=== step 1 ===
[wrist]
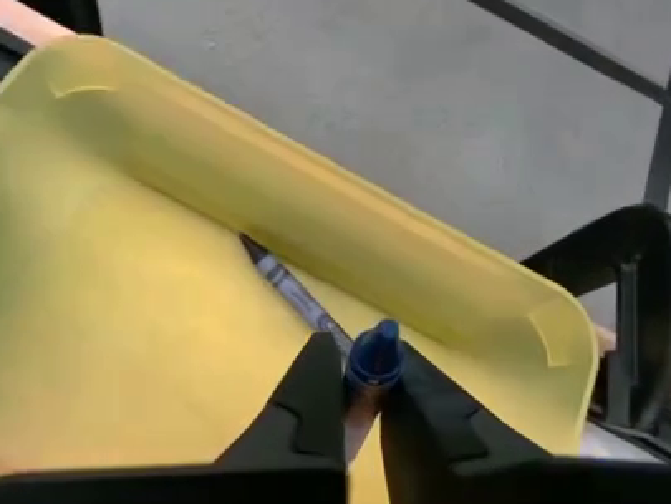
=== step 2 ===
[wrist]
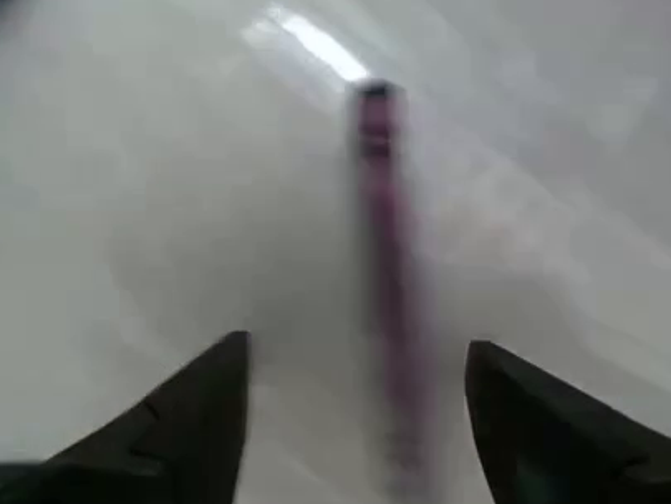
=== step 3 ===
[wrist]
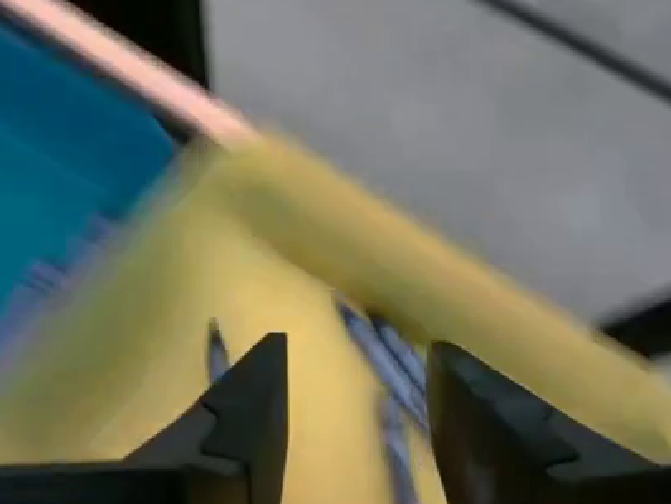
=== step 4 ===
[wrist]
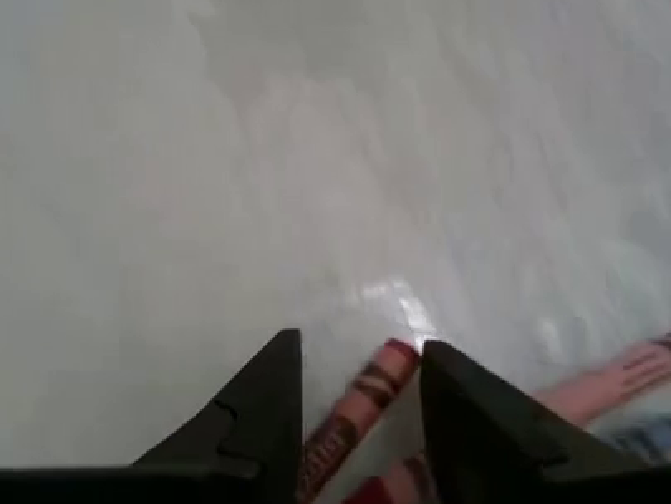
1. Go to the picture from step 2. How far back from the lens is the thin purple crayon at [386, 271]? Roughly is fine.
From where the picture was taken, the thin purple crayon at [386, 271] is about 4 inches away.
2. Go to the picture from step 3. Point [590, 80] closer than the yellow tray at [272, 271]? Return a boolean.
False
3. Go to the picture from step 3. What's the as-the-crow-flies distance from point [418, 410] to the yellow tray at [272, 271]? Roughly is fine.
The segment joining point [418, 410] and the yellow tray at [272, 271] has a length of 3 inches.
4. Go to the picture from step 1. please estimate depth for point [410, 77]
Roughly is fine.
Point [410, 77] is at a depth of 48 inches.
